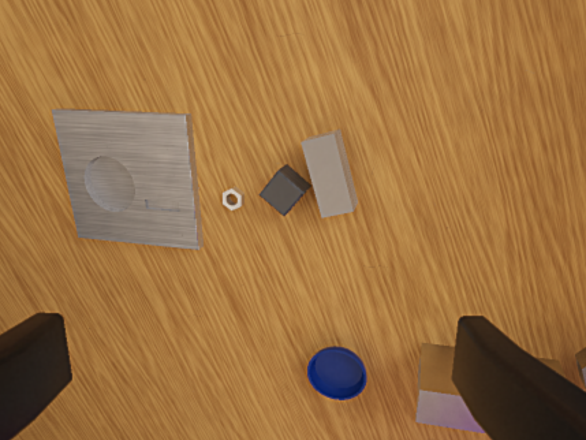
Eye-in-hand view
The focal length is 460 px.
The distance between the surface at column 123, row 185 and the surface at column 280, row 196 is 0.153 m.
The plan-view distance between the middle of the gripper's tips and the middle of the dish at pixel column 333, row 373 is 0.200 m.
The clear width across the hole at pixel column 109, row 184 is 0.048 m.
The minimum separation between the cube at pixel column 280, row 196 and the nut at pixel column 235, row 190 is 0.022 m.
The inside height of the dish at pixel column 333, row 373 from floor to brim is 0.010 m.
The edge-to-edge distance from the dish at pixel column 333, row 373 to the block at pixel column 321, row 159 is 0.126 m.
